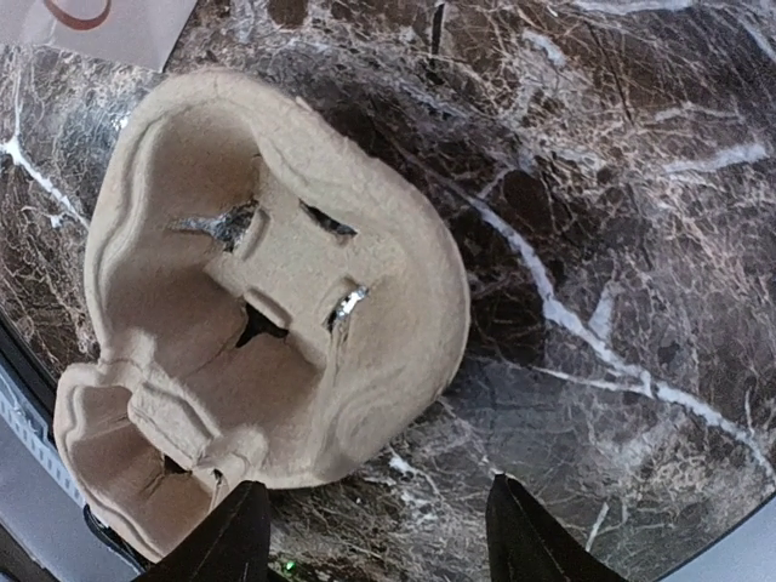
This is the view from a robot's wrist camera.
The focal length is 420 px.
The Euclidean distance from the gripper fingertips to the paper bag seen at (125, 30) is 15.0cm.
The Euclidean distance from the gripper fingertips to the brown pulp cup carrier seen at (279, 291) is 8.0cm.
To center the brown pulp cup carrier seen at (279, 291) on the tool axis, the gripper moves 3.5cm left and 2.6cm up.
